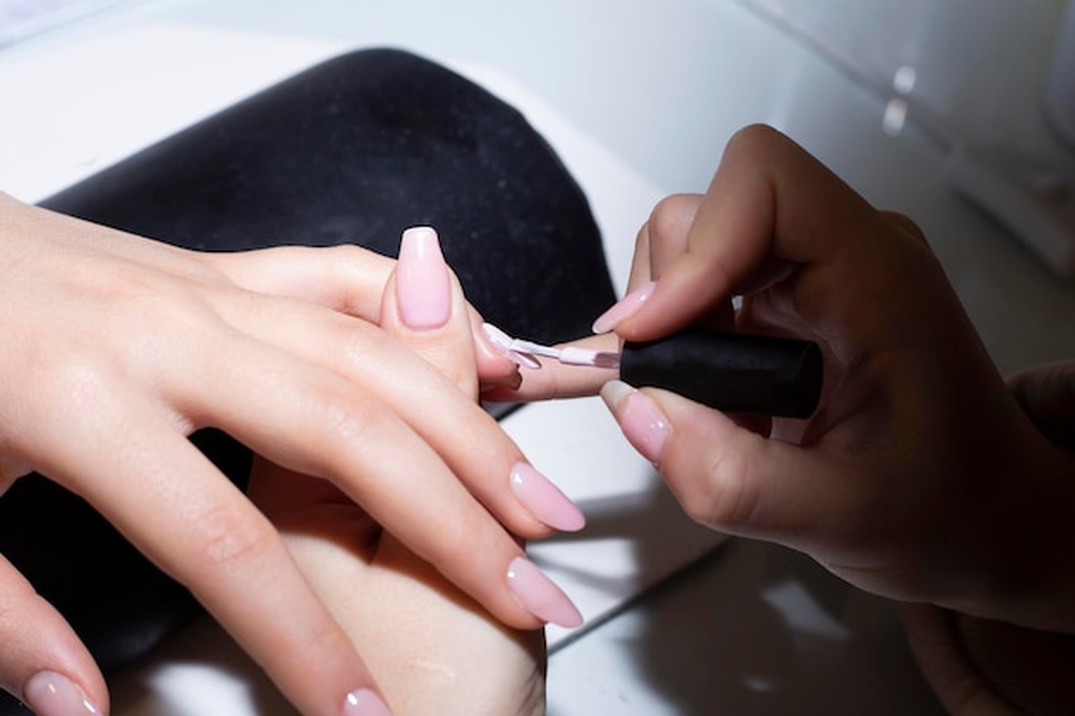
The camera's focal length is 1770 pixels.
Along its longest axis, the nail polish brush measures 60 millimeters.
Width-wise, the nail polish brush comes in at 14 millimeters.
